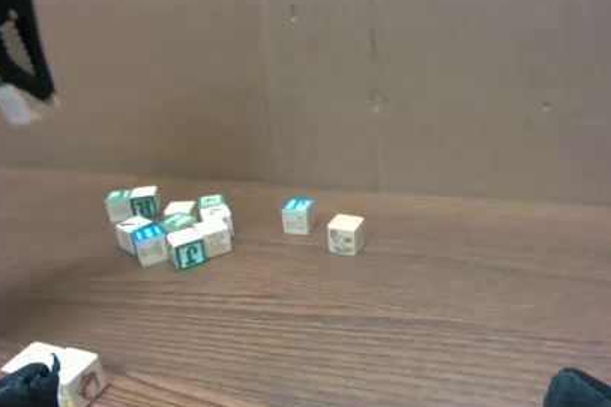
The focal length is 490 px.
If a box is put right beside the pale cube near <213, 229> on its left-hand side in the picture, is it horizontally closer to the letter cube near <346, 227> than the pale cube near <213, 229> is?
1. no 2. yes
1. no
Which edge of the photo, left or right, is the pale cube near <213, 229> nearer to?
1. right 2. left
2. left
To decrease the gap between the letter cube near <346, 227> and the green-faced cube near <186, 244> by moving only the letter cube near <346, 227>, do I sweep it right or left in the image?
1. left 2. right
1. left
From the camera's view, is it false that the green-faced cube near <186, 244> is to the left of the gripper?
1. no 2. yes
1. no
